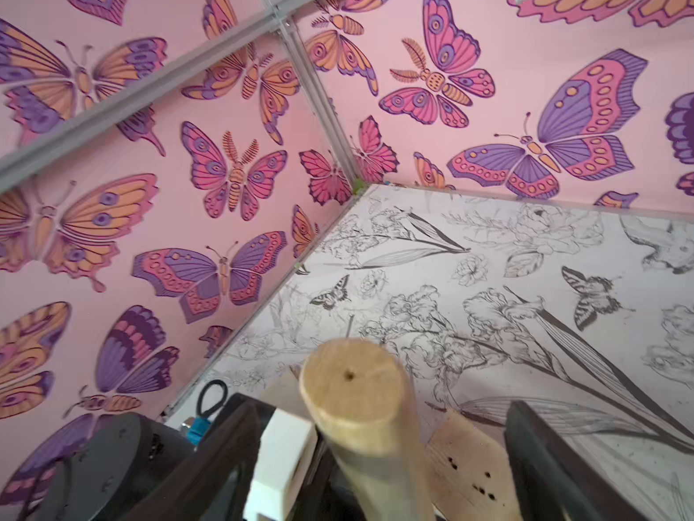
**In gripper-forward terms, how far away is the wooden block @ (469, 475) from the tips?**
4.2 inches

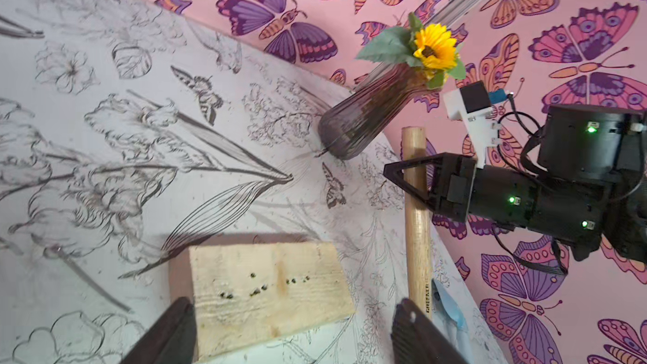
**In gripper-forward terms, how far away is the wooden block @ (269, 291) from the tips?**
5.5 inches

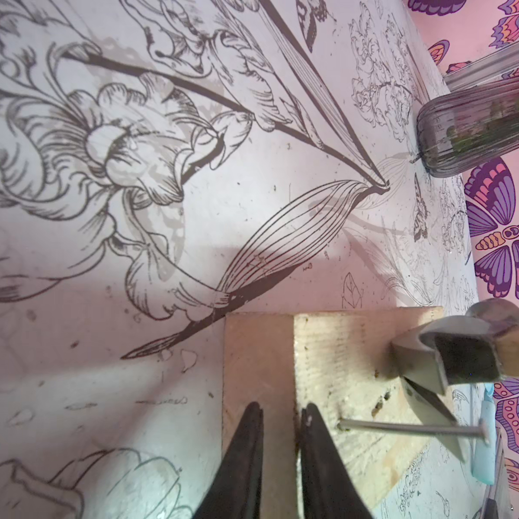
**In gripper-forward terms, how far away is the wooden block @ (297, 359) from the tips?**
0.5 inches

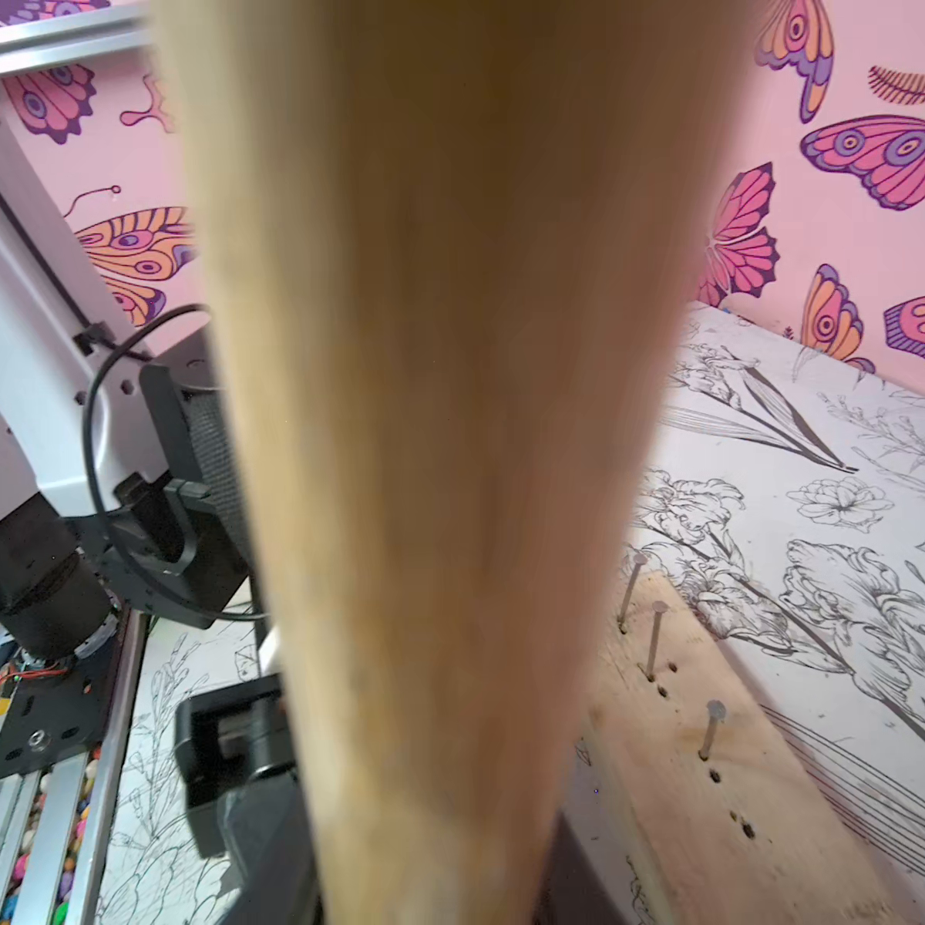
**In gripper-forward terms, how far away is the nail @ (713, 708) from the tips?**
4.7 inches

